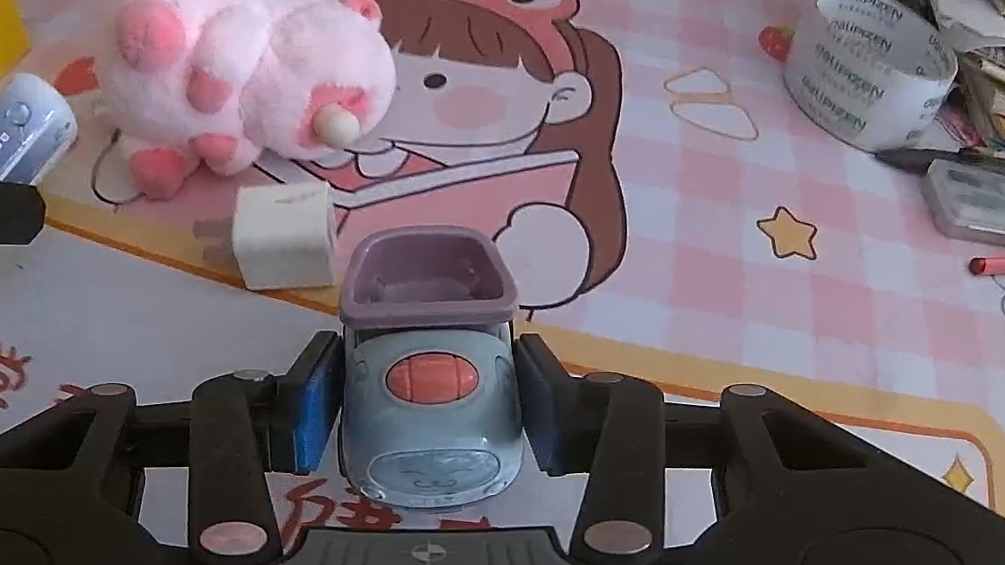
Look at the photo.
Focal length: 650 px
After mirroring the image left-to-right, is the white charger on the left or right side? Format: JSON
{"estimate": "right"}

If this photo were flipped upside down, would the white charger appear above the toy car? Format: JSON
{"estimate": "no"}

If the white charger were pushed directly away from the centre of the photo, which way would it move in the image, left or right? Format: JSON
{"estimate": "left"}

